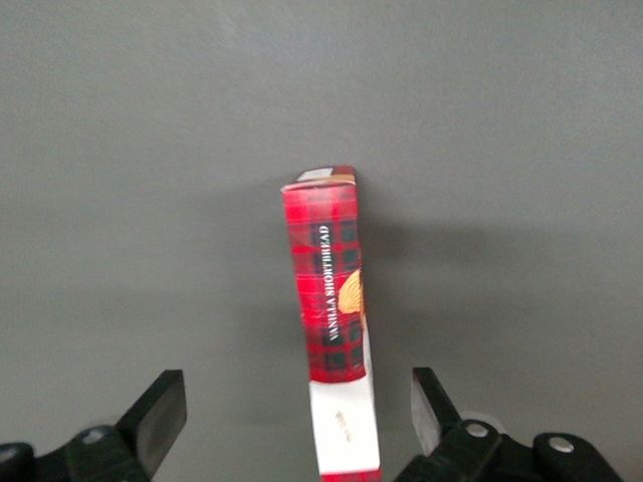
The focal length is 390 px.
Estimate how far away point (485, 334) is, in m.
0.346
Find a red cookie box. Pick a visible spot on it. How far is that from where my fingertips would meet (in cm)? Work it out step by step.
Where the fingertips would meet: pixel (295, 371), depth ≈ 16.3 cm
Red cookie box: pixel (332, 302), depth ≈ 23.3 cm
Forward = object depth − fingertip depth = 23.3 − 16.3 = 7.0 cm
Right of the fingertips ≈ 1.7 cm
Down from the fingertips ≈ -1.9 cm
Straight-line distance = √(forward² + right² + down²) = √(7.0² + 1.7² + (-1.9)²) = 7.4 cm
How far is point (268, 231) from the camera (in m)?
0.328
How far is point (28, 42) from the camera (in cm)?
29.3
